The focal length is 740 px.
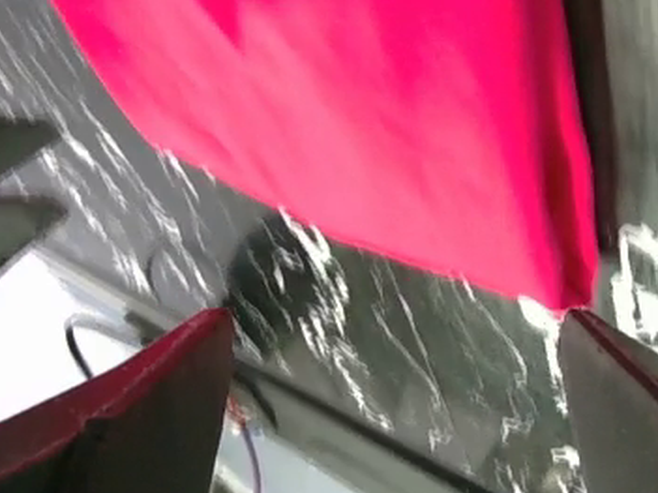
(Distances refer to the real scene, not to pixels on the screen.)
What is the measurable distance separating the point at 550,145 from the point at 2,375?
2.851 feet

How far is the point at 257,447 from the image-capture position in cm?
79.3

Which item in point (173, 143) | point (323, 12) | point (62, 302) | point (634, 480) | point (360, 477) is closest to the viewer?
point (634, 480)

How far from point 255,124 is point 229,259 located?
19.9 centimetres

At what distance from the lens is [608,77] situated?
171 mm

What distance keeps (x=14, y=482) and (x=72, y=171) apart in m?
0.503

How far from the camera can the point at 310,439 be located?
0.617 metres

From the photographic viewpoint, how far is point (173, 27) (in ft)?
0.840

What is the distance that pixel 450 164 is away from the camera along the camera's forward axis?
0.626 feet

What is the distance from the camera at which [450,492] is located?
472mm

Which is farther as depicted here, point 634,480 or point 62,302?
point 62,302

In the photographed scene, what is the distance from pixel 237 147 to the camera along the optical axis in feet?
0.928

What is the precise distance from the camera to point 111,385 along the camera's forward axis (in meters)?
0.105

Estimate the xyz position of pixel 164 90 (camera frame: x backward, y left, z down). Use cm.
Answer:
(-29.4, 6.4, -6.1)

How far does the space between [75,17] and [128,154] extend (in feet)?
0.494

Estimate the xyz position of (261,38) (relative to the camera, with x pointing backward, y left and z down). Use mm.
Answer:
(-211, 19, -60)

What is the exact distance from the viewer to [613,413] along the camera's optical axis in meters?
0.111

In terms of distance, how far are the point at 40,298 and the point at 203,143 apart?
69.2 cm

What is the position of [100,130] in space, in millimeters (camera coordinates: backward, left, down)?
(-441, 133, -68)

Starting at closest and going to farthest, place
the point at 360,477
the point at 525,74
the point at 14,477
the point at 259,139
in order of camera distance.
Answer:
the point at 14,477, the point at 525,74, the point at 259,139, the point at 360,477

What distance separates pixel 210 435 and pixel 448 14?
0.100 m

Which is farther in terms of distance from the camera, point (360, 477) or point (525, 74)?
point (360, 477)

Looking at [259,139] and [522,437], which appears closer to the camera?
[259,139]
